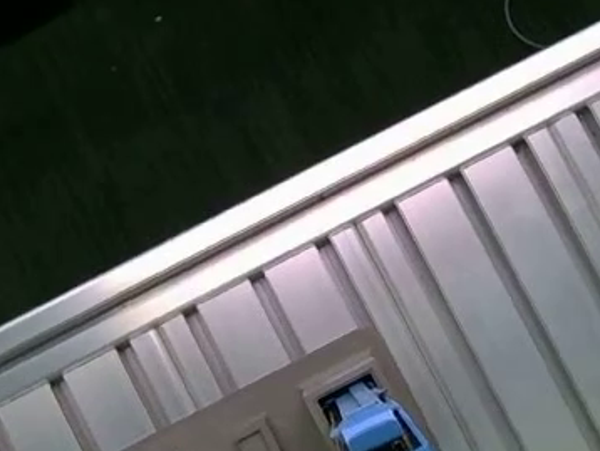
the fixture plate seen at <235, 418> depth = 33.4 cm.
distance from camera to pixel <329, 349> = 34.1 cm.
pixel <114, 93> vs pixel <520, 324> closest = Pixel <520, 324>.
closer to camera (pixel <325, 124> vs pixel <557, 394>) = Pixel <557, 394>.
